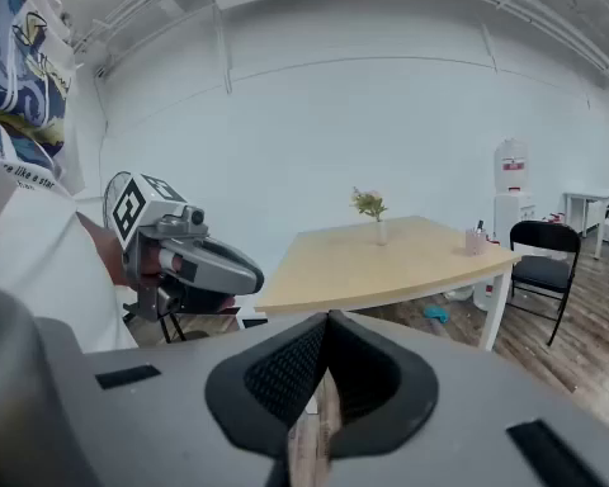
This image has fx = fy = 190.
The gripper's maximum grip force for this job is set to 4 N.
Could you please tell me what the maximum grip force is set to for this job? 4 N
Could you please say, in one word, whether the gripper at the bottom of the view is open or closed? Closed
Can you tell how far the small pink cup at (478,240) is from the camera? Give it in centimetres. Estimated at 56.1 centimeters.
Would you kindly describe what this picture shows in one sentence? A gripper's camera looks across a white-walled room at a light wooden table holding a small vase of flowers, with a person holding another gripper device on the left and a water dispenser and a black chair on the right.
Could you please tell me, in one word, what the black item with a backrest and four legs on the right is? Chair
